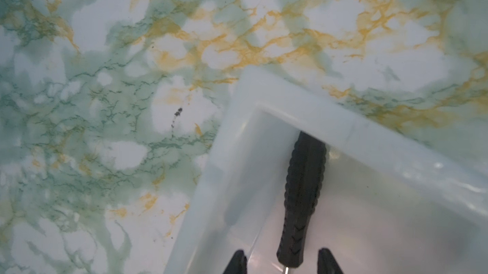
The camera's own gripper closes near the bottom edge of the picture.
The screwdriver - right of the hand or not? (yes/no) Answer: yes
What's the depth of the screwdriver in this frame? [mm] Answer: approx. 126 mm
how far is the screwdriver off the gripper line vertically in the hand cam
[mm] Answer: up: 5 mm
